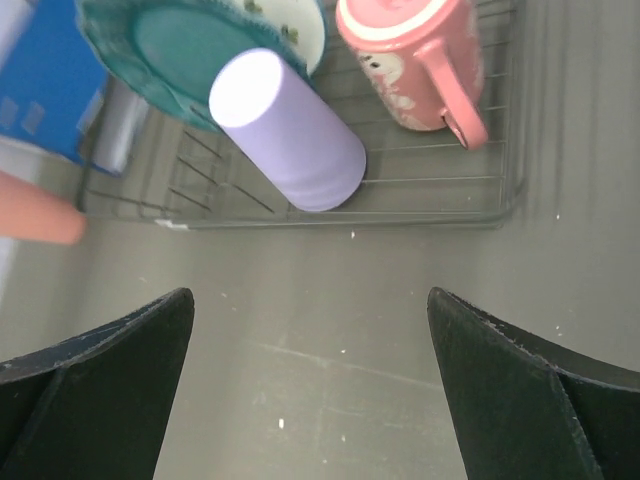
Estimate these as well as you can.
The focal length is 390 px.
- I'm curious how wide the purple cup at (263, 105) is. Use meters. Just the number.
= 0.069
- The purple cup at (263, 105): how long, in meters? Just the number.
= 0.142
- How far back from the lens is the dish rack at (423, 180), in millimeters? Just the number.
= 353
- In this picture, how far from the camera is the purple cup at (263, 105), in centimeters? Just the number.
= 24.9
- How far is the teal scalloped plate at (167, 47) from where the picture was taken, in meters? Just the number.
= 0.338
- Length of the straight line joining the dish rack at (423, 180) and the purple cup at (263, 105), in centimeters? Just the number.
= 16.9
